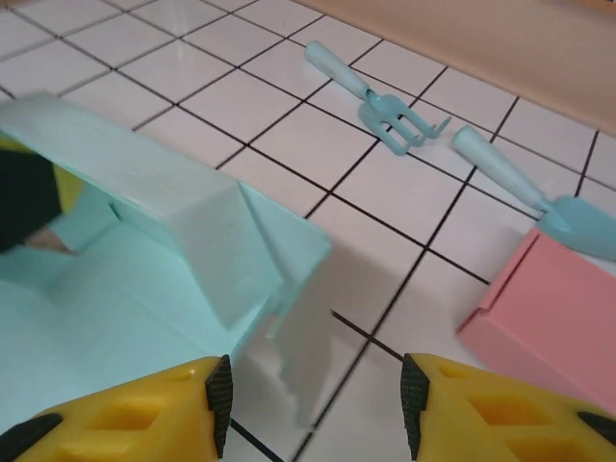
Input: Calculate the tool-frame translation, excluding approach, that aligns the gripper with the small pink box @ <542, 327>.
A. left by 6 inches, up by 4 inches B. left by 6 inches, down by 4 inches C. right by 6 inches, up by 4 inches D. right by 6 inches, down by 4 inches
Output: D. right by 6 inches, down by 4 inches
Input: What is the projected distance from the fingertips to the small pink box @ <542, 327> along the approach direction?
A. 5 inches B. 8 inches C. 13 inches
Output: A. 5 inches
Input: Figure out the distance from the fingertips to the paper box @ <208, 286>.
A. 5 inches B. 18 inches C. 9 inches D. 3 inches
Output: D. 3 inches
